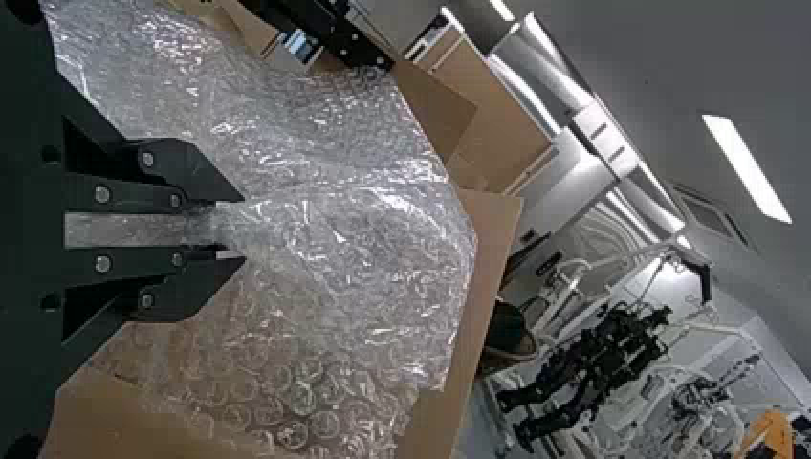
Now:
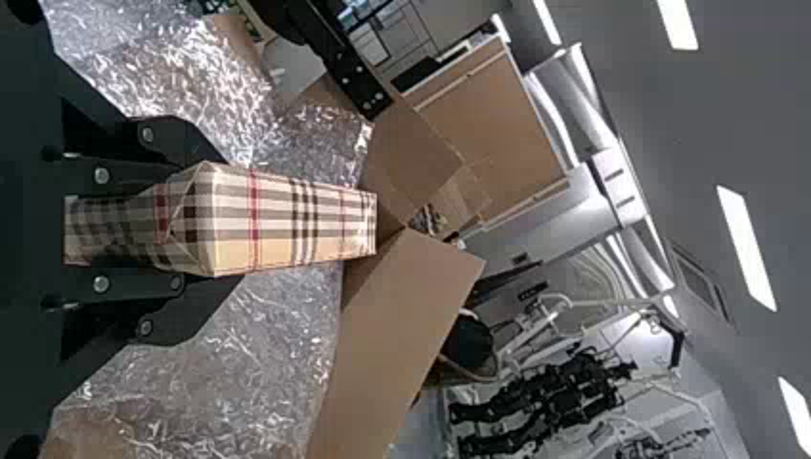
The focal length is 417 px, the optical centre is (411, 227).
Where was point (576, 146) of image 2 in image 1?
[554, 113]
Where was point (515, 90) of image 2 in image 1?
[482, 72]
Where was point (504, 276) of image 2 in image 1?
[517, 257]
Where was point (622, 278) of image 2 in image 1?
[631, 230]
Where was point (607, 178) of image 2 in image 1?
[592, 136]
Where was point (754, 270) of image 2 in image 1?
[759, 187]
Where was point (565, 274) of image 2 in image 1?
[575, 240]
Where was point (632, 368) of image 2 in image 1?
[666, 312]
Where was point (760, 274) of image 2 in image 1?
[766, 190]
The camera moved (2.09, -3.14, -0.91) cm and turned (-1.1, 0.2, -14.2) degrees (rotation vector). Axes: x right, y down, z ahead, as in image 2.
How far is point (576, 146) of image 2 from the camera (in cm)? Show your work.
Match in image 1: (554, 113)
Lens distortion: small
Without the rotation = (554, 113) rotated by (1.1, -0.2, 14.2) degrees = (578, 143)
Parallax in y = 143 - 146 = -3 px, too small to triangulate
Depth ≈ 482.3 cm
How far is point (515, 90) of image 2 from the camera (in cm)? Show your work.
Match in image 1: (482, 72)
Lens distortion: small
Without the rotation = (482, 72) rotated by (1.1, -0.2, 14.2) degrees = (518, 85)
Parallax in y = 85 - 90 = -5 px, too small to triangulate
Depth ≈ 336.3 cm
